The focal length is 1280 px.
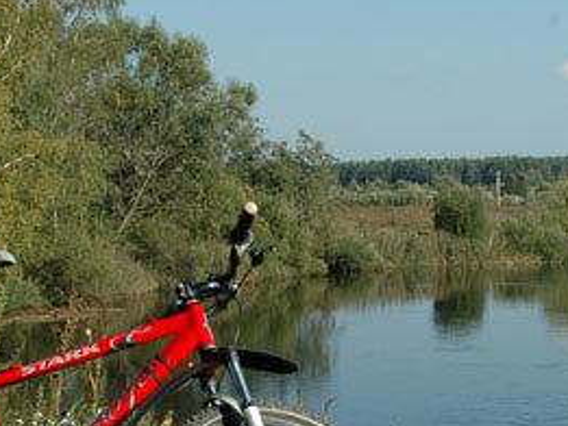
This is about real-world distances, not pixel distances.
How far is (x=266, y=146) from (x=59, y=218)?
14.2 m

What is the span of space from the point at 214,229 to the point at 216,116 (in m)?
3.71

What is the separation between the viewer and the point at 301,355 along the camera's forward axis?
27075 millimetres

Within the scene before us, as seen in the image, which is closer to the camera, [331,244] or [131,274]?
[131,274]

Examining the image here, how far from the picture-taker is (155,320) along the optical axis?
13.2 feet

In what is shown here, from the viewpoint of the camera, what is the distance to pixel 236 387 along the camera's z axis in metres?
3.96

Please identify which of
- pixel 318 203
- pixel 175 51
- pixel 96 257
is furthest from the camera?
pixel 318 203

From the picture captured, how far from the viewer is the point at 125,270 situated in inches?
1490

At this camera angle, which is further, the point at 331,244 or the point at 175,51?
the point at 331,244

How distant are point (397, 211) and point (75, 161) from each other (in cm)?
3009

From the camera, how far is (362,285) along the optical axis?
47.0m

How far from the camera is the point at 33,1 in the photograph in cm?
3254

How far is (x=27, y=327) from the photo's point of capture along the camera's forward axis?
1172 inches

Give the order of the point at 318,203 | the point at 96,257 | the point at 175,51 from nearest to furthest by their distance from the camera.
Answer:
1. the point at 96,257
2. the point at 175,51
3. the point at 318,203

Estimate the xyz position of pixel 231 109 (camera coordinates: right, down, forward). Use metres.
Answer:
(-1.74, -3.49, 44.12)

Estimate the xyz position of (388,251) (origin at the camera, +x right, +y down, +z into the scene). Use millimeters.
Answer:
(4517, 1646, 55180)

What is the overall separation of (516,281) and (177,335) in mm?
45411

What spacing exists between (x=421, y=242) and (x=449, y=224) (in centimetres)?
243

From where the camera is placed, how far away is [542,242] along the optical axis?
57704 mm

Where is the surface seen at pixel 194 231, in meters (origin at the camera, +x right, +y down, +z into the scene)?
(-2.86, 0.61, 41.93)

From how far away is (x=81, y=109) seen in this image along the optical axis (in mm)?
38552

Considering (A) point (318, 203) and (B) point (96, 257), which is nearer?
(B) point (96, 257)

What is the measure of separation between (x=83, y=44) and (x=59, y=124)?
258 cm
